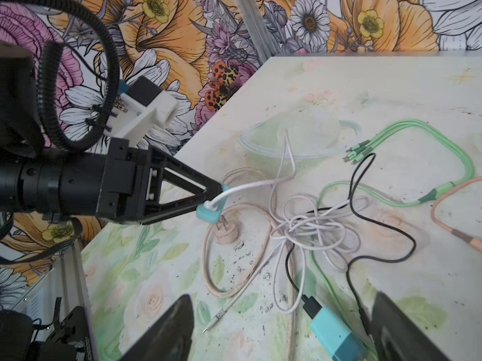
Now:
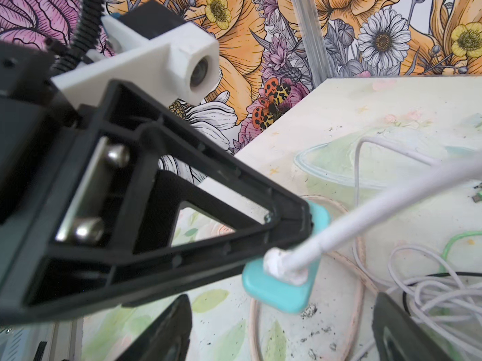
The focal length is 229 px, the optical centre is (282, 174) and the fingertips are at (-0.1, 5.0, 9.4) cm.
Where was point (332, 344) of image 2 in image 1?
[250, 261]
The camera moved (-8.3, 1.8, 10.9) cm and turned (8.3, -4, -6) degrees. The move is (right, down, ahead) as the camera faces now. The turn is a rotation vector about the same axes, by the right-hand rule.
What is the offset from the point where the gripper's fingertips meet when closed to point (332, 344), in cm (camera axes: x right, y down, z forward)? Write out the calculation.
Same point in image 1: (250, 261)
Lens distortion: small
Without the rotation = (250, 261) rotated by (-8.3, 4, 6) degrees = (253, 297)
Shift in x = 253 - 332 = -79 px
Pixels from centre = 253 - 282 = -29 px
Depth = (focal length * move right - pixels from centre * move ahead) / shift = (229 * (-8.3) - (-29) * 10.9) / (-79) = (-1900.7 - (-316.1)) / (-79) = -1584.6 / (-79) = 20.1 cm
Right of the camera ≈ 4.4 cm
Down from the camera ≈ 14.0 cm
Offset = (right, down, depth) - fingertips = (4.4, 14.0, 20.1) - (-0.1, 5.0, 9.4) = (4.5, 9.0, 10.7) cm
Is that point where the fingertips would close? no
